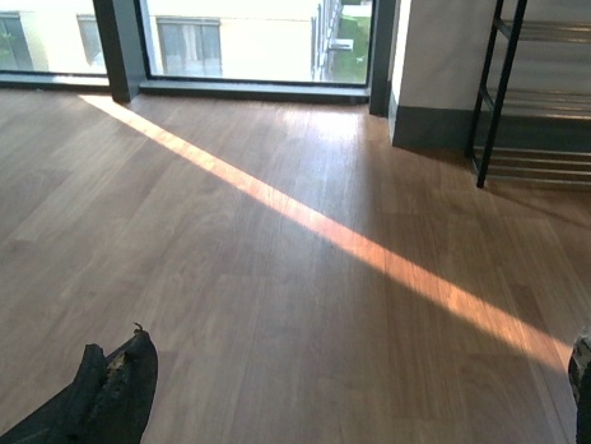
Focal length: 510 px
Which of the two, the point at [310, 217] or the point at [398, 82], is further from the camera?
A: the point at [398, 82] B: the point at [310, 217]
A: the point at [398, 82]
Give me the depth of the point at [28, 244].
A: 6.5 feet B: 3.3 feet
B: 3.3 feet
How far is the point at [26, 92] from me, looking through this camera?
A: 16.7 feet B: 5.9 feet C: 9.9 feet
B: 5.9 feet
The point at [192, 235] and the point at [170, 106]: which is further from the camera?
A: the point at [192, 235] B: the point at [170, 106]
B: the point at [170, 106]
